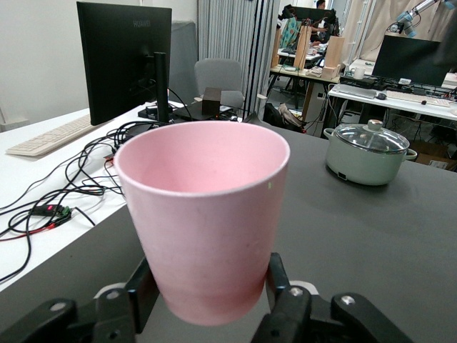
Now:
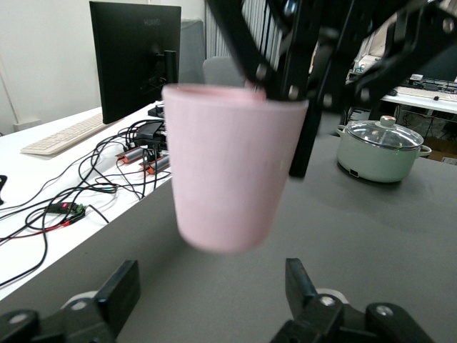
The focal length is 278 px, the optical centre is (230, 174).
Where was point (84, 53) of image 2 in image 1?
[75, 52]
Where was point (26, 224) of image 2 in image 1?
[10, 227]
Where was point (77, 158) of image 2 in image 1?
[64, 159]
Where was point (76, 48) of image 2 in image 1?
[66, 48]
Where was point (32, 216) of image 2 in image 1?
[16, 219]
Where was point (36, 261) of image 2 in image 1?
[19, 265]
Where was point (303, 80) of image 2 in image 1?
moved
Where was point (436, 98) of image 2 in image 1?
[424, 102]
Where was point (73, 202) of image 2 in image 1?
[59, 204]
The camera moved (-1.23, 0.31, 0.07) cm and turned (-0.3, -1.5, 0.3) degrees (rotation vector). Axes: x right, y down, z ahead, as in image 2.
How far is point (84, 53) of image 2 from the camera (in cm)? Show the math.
In image 1: (75, 52)
Lens distortion: small
With the camera's turn undone = (75, 52) rotated by (0.3, 1.5, -0.3) degrees = (83, 53)
Shift in x = 83 - 84 = -1 px, too small to triangulate
Estimated depth: about 228.1 cm
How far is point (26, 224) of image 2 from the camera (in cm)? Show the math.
In image 1: (10, 227)
Lens distortion: small
With the camera's turn undone = (10, 227) rotated by (0.3, 1.5, -0.3) degrees = (22, 226)
Shift in x = 22 - 26 = -4 px, too small to triangulate
Estimated depth: about 64.8 cm
